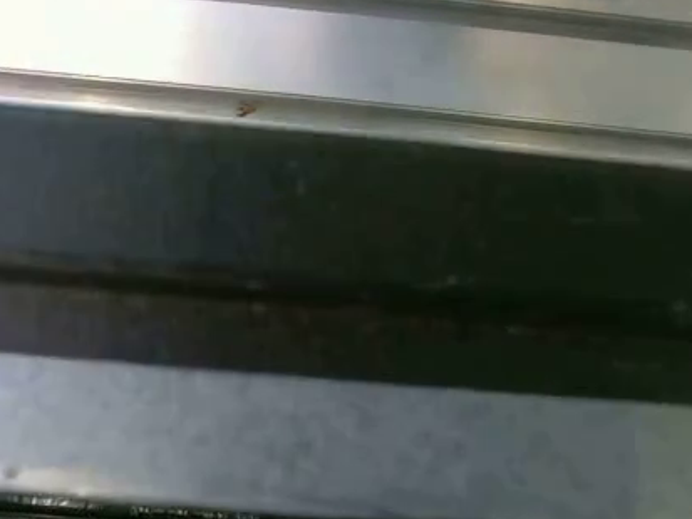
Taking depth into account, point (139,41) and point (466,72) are 10.9 centimeters apart.
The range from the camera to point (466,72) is 23.0 centimeters.
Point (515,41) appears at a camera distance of 23.5 centimeters.
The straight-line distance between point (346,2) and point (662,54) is 11.0 centimeters.
